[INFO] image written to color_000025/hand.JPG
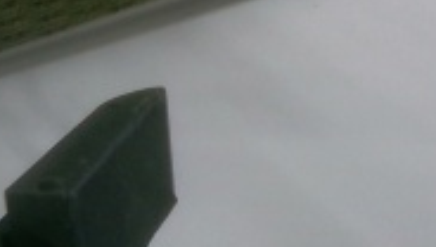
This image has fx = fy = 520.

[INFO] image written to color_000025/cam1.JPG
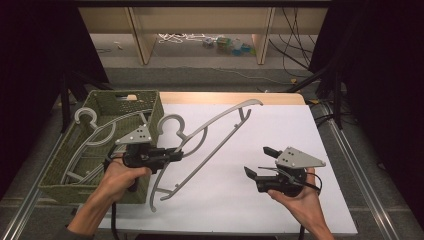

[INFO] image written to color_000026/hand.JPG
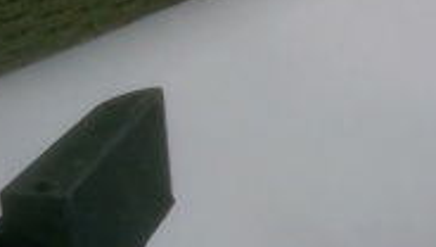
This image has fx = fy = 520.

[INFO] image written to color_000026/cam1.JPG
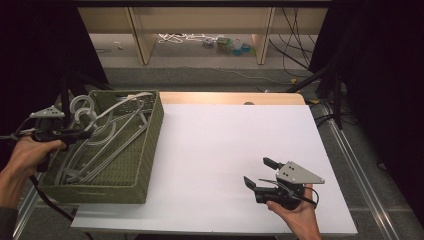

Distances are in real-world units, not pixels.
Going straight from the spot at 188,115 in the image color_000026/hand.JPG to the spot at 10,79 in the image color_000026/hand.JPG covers 13.3 cm.
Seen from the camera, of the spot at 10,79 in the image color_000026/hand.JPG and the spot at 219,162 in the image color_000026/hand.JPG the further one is the spot at 10,79 in the image color_000026/hand.JPG.
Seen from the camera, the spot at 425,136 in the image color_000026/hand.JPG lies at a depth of 29.4 cm.
